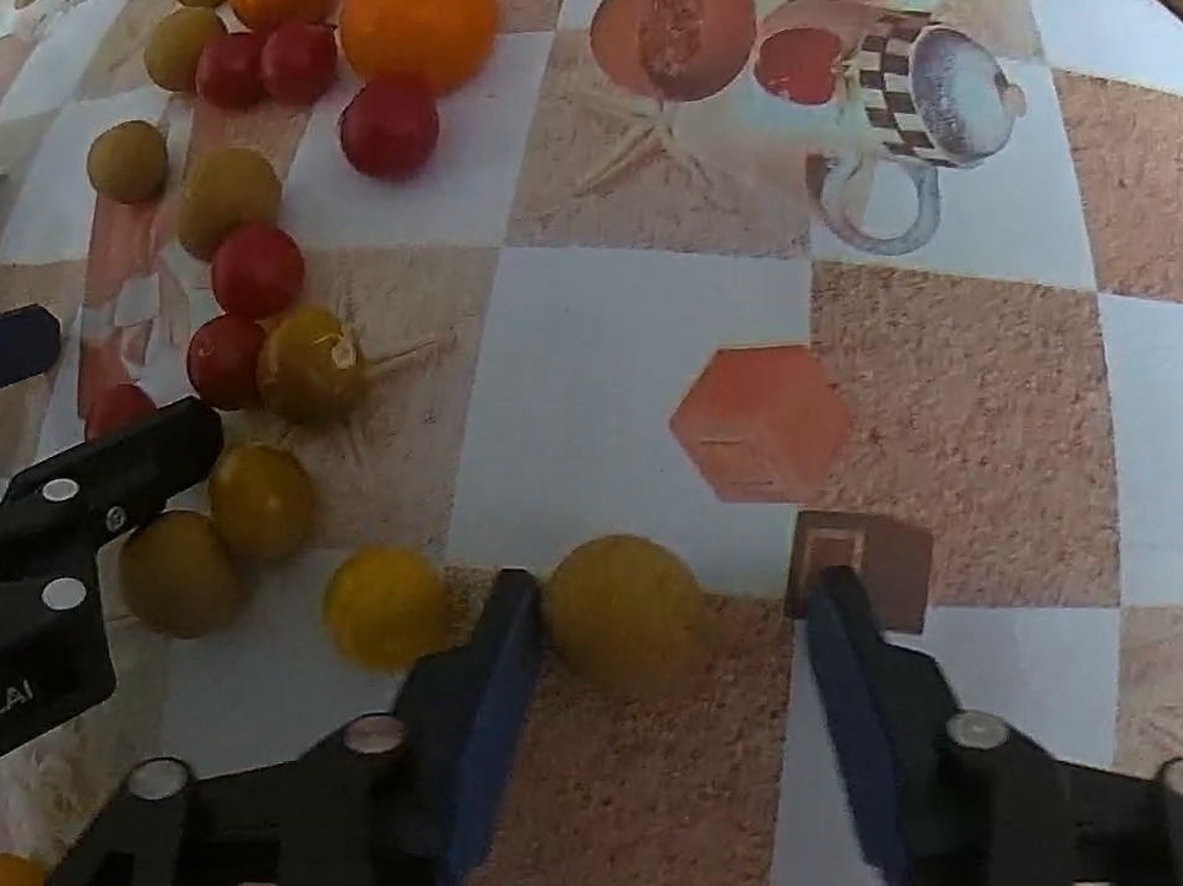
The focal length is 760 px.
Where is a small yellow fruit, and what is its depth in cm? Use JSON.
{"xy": [386, 605], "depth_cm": 11.5}
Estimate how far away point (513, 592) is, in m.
0.11
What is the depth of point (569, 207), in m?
0.16
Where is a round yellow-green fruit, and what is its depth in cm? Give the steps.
Location: (625, 612)
Edge pixels: (625, 534), (625, 691)
Size in the image = 691 - 534 = 157 px
Actual size: about 2.5 cm
Distance from the camera = focal length * actual size / size in the image = 760 * 2.5 / 157 = 12.1 cm
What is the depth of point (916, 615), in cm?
12.5
